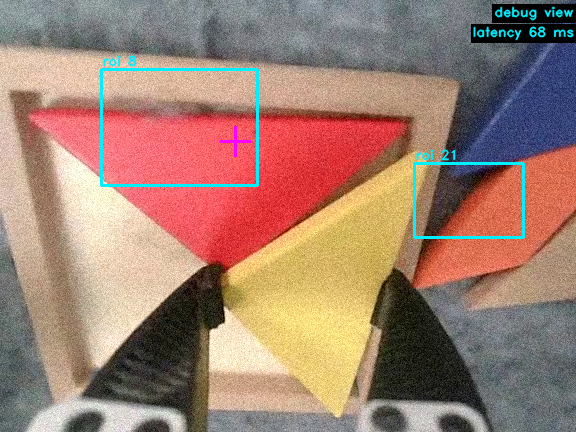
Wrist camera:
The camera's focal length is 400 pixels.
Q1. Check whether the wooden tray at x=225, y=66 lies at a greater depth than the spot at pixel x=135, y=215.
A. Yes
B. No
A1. B

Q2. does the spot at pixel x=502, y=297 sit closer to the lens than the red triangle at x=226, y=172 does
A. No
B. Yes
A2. A

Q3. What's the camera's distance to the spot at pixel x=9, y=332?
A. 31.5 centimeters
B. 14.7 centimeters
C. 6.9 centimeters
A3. B

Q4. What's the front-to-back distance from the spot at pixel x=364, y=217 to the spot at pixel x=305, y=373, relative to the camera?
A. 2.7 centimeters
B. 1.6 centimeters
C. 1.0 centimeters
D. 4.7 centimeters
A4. A

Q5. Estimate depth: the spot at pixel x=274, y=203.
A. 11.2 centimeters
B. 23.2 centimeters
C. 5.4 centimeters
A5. A

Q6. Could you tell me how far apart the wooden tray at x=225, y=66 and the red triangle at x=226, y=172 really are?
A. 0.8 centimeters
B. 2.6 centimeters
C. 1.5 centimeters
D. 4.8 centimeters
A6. B

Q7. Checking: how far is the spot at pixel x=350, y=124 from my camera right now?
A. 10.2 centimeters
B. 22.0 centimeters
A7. A

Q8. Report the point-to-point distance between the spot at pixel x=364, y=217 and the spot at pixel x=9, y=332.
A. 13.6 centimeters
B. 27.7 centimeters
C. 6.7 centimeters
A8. A

